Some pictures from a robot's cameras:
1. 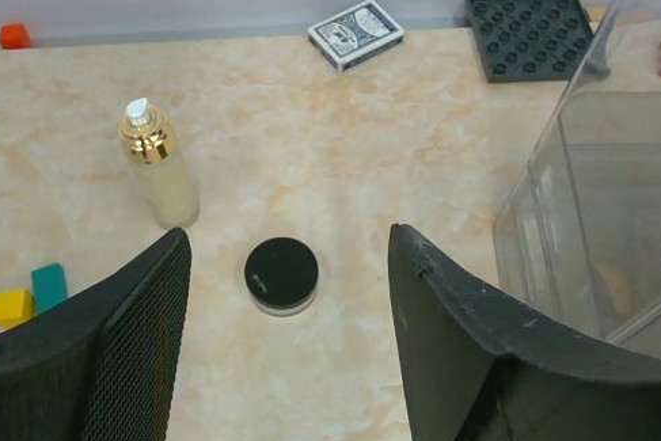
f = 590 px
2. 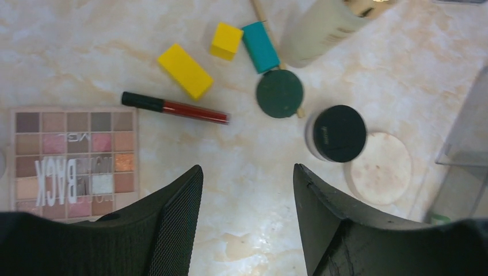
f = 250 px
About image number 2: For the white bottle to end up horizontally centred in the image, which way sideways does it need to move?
left
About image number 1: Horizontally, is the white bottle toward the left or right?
left
